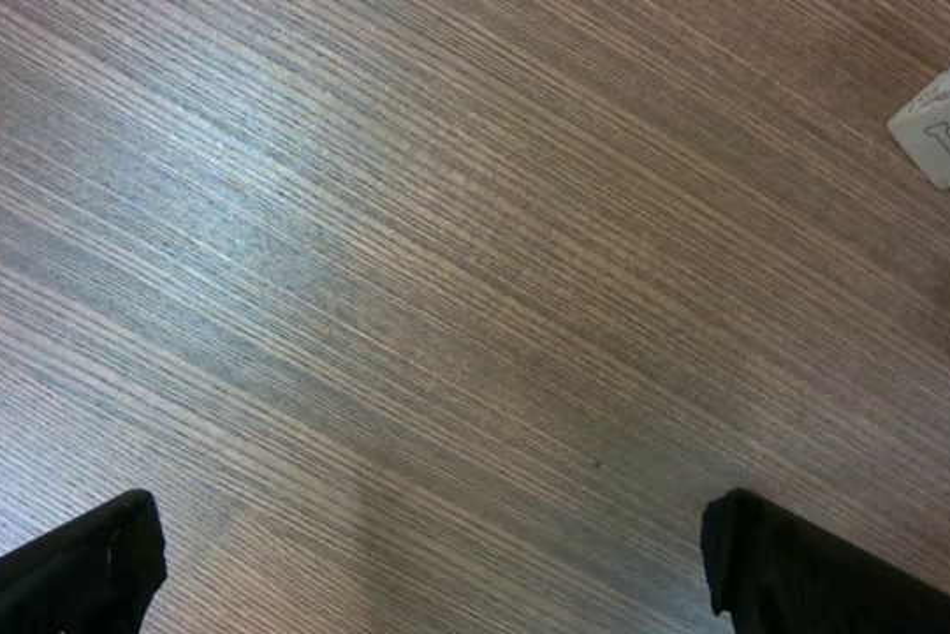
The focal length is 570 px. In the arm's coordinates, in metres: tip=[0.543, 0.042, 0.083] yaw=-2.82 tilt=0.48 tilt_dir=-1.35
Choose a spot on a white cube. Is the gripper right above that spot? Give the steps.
White cube: pixel (947, 129)
Where the gripper would land: (425, 425)
Error right in the image ≈ 0.162 m
Error up in the image ≈ 0.096 m
Image right, in the arm's axes = (cos(yaw), sin(yaw)) = (cos(-2.82), sin(-2.82)) = (-0.949, -0.316)
Image up, in the arm's axes = (-sin(yaw), cos(yaw)) = (0.316, -0.949)
Move = error right × image right + error up × image up = 0.162 × (-0.949, -0.316) + 0.096 × (0.316, -0.949) = (-0.123, -0.142) m
New position = tip + move = (0.543, 0.042) + (-0.123, -0.142) = (0.420, -0.100) m
Length of the move = √((-0.123)² + (-0.142)²) = 0.188 m
Lined up (within 0.02 m)? 0.188 ≥ 0.02, so no
